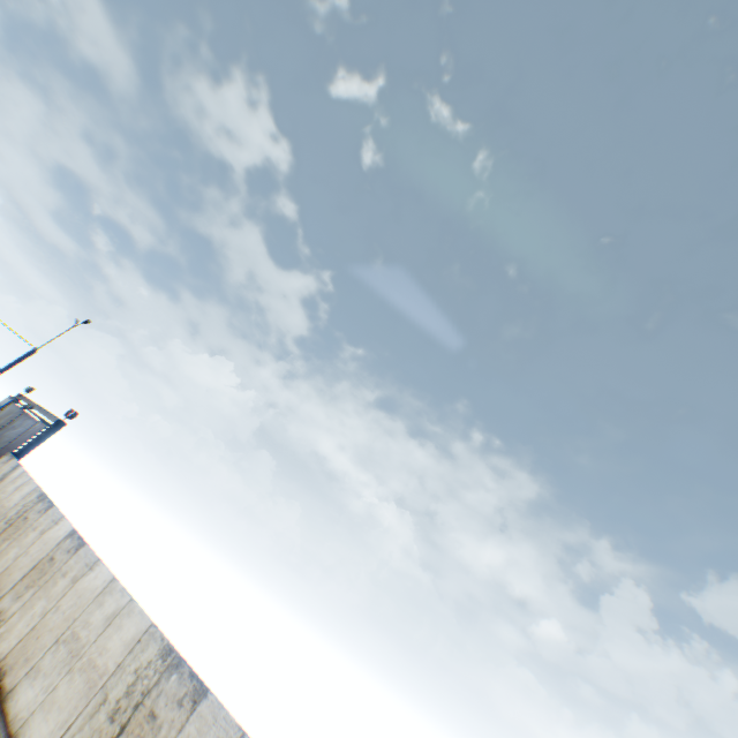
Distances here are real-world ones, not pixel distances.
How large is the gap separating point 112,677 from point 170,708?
6.35ft

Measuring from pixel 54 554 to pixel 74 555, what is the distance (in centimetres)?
100

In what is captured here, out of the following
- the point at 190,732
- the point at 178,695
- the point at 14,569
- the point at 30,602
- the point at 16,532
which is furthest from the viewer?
the point at 16,532

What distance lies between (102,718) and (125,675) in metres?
0.70

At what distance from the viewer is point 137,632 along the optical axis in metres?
8.61

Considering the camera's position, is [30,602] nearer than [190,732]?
No

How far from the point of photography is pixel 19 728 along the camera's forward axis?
25.9 feet

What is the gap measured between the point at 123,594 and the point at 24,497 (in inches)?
373

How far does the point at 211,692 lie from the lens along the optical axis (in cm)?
714

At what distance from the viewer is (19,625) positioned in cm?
1004

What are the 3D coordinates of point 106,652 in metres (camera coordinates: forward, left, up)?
(8.51, 6.05, -6.53)

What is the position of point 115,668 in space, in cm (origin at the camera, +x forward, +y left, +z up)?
(813, 558, -660)

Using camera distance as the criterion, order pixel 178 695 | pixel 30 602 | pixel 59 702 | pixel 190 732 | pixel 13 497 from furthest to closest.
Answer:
pixel 13 497 → pixel 30 602 → pixel 59 702 → pixel 178 695 → pixel 190 732

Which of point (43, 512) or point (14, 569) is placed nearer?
point (14, 569)

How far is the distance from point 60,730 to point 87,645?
1570 mm

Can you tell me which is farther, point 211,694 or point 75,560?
point 75,560

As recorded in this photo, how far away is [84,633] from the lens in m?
9.10

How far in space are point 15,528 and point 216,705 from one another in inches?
481

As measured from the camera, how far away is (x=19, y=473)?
55.4 ft

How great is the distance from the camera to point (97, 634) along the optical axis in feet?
29.3

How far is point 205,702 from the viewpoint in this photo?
6.98 m

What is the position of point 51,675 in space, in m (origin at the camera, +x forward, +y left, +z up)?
(8.56, 7.37, -7.10)

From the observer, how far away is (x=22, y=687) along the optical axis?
858 cm
